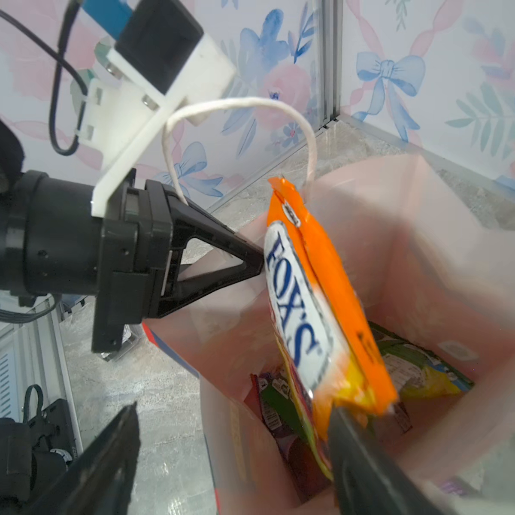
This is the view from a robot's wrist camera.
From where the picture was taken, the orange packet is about four inches away.
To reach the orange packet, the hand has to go right.
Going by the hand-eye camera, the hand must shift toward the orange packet up.
